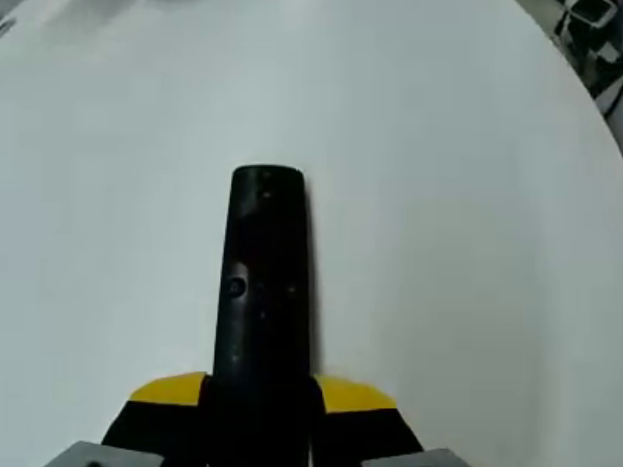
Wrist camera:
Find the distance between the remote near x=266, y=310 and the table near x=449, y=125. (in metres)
0.170 m
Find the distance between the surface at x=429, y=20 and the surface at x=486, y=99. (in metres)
0.119 m
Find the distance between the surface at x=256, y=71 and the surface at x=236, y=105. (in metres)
0.039 m
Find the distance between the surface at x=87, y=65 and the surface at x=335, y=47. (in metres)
0.246 m
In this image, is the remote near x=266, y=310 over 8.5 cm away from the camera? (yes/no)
yes
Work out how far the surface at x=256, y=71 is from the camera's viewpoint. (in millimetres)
220 mm
